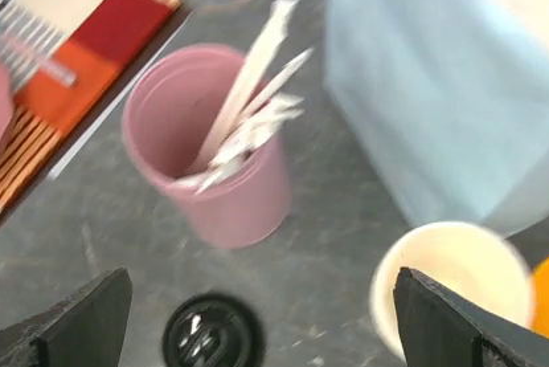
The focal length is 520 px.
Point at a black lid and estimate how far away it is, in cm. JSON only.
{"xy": [213, 346], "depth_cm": 43.1}
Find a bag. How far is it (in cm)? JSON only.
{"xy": [502, 54], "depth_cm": 22.7}
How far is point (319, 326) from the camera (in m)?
0.447
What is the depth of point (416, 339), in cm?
12.9
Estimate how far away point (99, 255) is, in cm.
48.9
